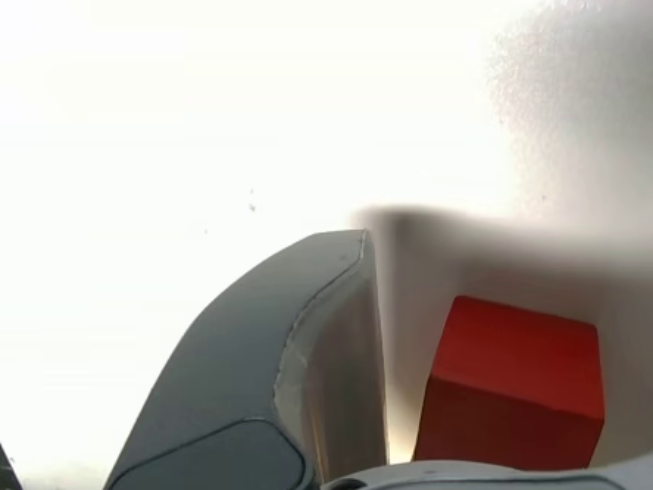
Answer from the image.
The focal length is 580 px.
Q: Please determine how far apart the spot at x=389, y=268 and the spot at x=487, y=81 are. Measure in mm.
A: It comes to 58 millimeters.
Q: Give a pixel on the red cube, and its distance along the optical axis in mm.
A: x=512, y=384, 125 millimeters
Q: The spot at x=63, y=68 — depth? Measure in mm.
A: The camera is 179 millimeters from the spot at x=63, y=68.
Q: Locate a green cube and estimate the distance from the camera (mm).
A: No green cube in view, so I can't say.
